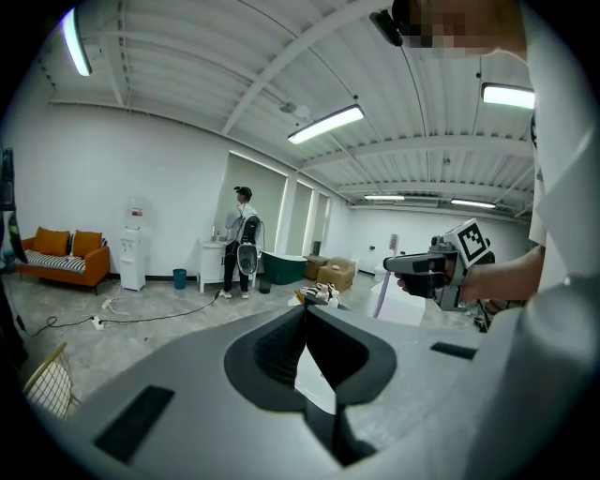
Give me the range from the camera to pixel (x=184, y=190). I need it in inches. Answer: 73.3 in
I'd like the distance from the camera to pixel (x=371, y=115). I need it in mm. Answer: 1398 mm
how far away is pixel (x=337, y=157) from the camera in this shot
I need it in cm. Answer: 247.5 cm
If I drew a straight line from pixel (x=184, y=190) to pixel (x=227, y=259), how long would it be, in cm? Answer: 137.0 cm
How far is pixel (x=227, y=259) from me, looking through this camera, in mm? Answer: 1916 mm
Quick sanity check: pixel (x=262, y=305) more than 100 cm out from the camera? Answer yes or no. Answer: yes
